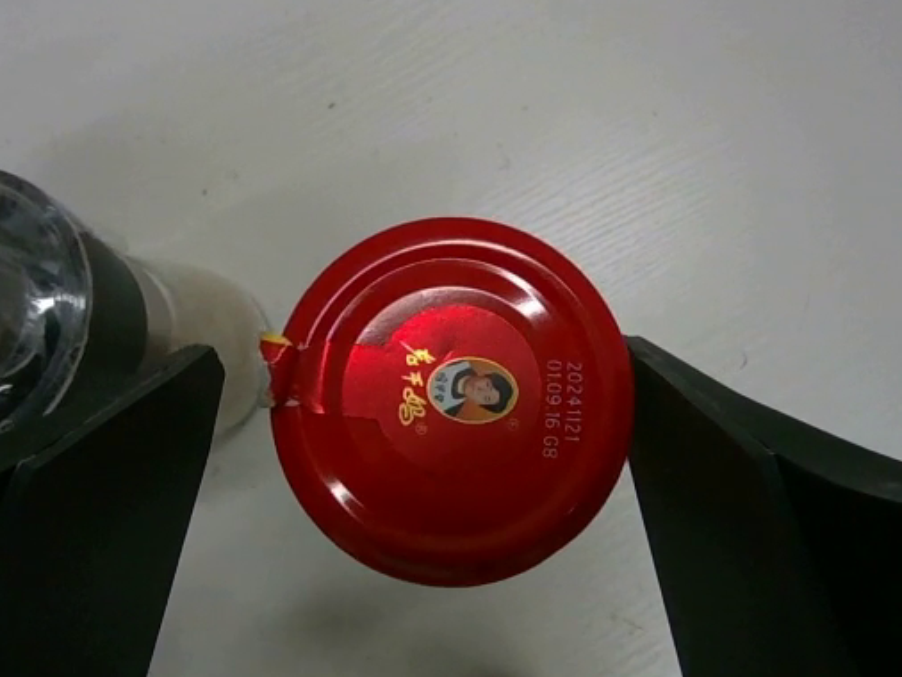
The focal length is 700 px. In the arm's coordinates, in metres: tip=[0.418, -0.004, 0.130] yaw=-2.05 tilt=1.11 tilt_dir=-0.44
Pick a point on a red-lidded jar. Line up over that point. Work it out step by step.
Red-lidded jar: pixel (453, 375)
Going straight down, the gripper lands at: (414, 357)
Offset right in the picture: about 0.010 m
Offset up in the picture: about -0.006 m
Picture right, in the arm's axes = (cos(yaw), sin(yaw)) = (cos(-2.05), sin(-2.05)) = (-0.461, -0.887)
Picture up, in the arm's axes = (-sin(yaw), cos(yaw)) = (0.887, -0.461)
Move = offset right * picture right + offset up * picture up = 0.010 * (-0.461, -0.887) + (-0.006) * (0.887, -0.461) = (-0.010, -0.006) m
Target = tip + move = (0.418, -0.004) + (-0.010, -0.006) = (0.408, -0.010) m
Length of the move = sqrt((-0.010)^2 + (-0.006)^2) = 0.012 m
Lined up to begin with (within 0.02 m)? 0.012 < 0.02, so yes
